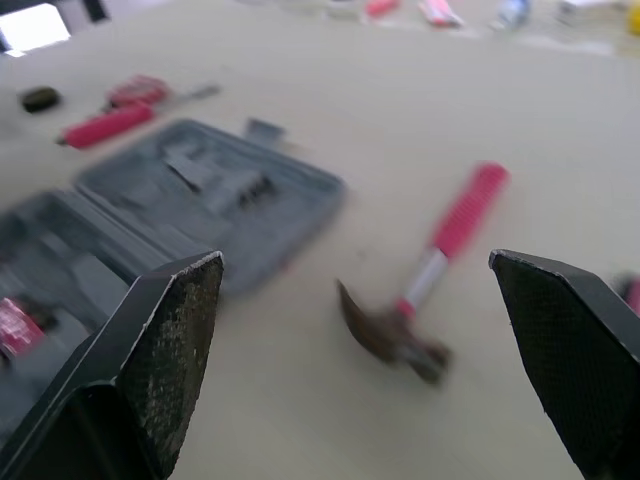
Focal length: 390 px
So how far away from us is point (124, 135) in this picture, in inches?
15.5 in

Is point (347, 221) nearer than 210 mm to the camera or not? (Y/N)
N

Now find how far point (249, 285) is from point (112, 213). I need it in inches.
4.9 in

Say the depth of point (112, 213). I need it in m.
0.278 m

